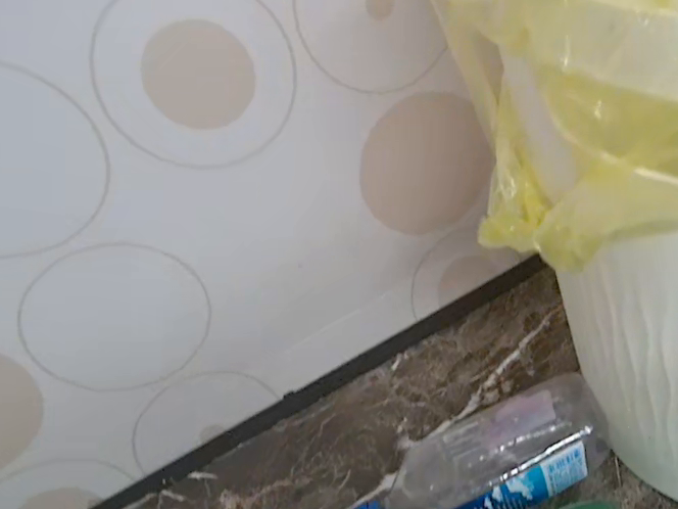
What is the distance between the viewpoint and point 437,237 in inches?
22.13

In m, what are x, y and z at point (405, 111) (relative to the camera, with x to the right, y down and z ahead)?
(0.050, -0.091, 0.503)

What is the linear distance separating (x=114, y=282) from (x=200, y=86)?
0.424ft

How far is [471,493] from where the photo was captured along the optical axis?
0.379m

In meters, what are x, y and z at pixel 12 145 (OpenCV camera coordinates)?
(-0.156, -0.048, 0.446)

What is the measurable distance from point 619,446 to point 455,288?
0.222 m

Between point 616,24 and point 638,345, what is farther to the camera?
point 638,345

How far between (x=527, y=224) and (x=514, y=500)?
18.3 cm

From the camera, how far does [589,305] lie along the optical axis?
0.315 meters

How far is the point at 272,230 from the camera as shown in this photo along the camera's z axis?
0.517m

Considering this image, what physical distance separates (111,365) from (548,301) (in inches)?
11.95

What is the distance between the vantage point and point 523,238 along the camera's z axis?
0.898 ft

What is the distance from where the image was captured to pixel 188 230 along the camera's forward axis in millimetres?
499

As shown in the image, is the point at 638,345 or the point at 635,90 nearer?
the point at 635,90

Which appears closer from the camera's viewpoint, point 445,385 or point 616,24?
point 616,24

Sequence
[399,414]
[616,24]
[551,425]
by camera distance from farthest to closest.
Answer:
[399,414] > [551,425] > [616,24]

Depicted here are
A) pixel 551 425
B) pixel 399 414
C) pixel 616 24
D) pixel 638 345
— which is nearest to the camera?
pixel 616 24

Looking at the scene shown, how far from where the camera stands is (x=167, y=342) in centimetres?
53.4

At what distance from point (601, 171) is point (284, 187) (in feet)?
0.995

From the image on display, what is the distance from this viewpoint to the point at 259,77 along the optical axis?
46.5 cm

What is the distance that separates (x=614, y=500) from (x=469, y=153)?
0.870ft

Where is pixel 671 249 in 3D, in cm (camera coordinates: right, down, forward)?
(11.8, -0.4, 23.2)

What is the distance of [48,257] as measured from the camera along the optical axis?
18.96 inches
